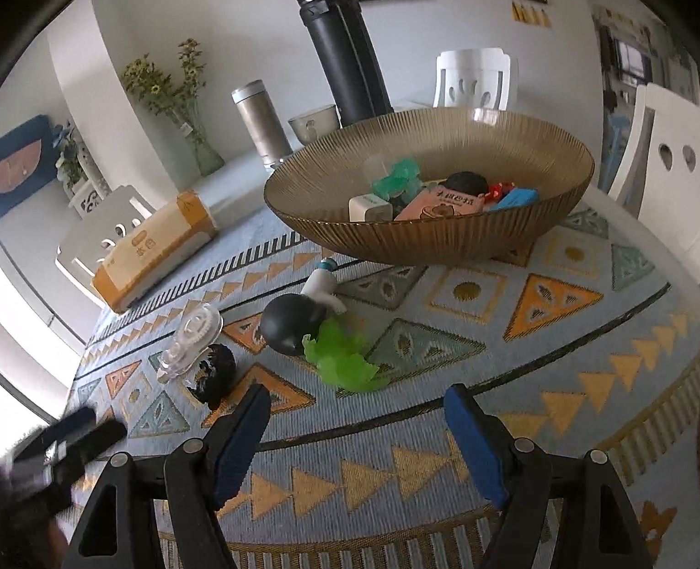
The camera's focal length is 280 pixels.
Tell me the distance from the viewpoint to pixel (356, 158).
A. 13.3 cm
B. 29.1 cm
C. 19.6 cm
B
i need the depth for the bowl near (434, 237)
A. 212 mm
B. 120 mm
B
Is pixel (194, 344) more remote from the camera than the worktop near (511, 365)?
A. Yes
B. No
A
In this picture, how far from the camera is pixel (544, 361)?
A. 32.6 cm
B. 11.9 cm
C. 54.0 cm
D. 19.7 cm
B
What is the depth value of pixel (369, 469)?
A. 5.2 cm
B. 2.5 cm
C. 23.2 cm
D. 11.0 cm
D
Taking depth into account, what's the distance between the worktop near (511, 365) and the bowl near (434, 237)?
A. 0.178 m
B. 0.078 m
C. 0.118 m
B
